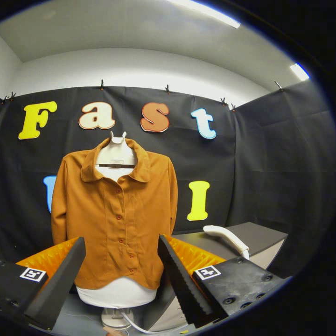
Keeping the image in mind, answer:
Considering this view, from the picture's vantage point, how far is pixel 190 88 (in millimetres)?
1224

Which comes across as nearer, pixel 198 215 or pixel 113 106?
pixel 113 106

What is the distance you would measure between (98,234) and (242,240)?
57.5cm

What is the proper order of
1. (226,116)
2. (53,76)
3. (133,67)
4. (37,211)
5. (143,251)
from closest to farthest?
(143,251) < (37,211) < (53,76) < (133,67) < (226,116)

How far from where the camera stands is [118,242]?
417 mm

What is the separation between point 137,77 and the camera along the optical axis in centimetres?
104.8

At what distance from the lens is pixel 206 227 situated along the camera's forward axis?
0.63 metres

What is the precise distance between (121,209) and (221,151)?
101.2 cm

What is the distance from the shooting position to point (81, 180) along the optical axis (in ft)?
1.38

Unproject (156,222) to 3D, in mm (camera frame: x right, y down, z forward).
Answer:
(-28, 207, 480)

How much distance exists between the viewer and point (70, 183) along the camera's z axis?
15.87 inches

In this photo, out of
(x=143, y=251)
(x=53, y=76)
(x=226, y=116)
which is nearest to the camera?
(x=143, y=251)

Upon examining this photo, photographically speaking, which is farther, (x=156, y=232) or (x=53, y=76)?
(x=53, y=76)

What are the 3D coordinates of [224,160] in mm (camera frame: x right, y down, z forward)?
(474, -74, 1213)

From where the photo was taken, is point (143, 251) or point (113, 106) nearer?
point (143, 251)

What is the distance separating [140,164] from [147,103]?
0.75 m

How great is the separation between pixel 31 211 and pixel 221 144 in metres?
1.50

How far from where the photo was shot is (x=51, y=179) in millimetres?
695

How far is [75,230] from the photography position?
0.37 m

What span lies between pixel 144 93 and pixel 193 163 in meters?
0.69

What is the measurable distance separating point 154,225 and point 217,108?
50.07 inches

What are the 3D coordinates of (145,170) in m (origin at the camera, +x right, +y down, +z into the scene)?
(-0.071, 0.009, 0.491)

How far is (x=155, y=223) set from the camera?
1.567 feet
